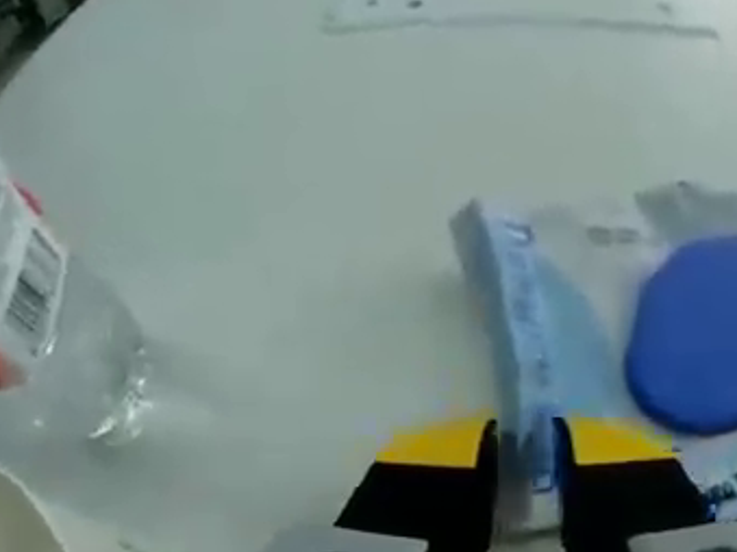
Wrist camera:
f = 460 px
(1) The thin strip at (520, 20) vs the point at (281, 396), which is nearer the lens?
Solution: point at (281, 396)
(2) The point at (651, 390) vs the white table at (418, 144), which is nearer the lens?
Solution: point at (651, 390)
(3) The point at (464, 20) vs the point at (466, 307), which is nearer the lens?
Solution: point at (466, 307)
(4) What's the as-the-crow-flies distance from the thin strip at (520, 20) to the white table at (418, 144)? Give it in centimeters.
Solution: 14.3
(5) Is it more than 6.9 cm from the camera to the point at (627, 296)? (yes/no)
Solution: Yes
(6) what depth is the point at (725, 307) at
Give it in centimeters.
Solution: 12.6
(7) If I'm looking through this camera, how far away is the point at (270, 531)? Give it in centimeters.
Solution: 13.4
